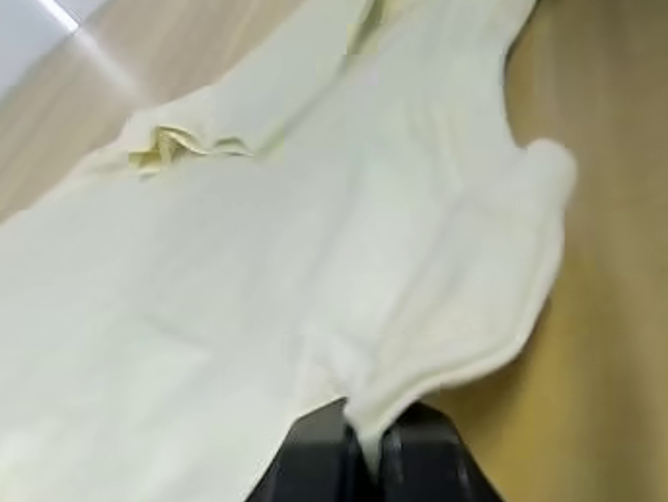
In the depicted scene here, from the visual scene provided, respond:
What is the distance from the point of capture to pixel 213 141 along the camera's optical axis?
307 millimetres

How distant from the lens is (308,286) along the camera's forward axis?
0.176 metres

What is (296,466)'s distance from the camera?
71mm

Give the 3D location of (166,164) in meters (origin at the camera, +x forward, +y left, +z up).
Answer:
(0.340, 0.092, 0.046)

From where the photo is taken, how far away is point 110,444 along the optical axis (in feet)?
0.598

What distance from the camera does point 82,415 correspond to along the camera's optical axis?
202 millimetres

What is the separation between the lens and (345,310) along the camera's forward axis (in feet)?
0.499

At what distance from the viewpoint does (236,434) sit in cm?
15.2

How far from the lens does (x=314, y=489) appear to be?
6.7 centimetres

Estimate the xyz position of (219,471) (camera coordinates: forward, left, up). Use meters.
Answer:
(0.147, 0.030, -0.057)

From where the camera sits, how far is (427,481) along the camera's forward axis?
0.065 meters
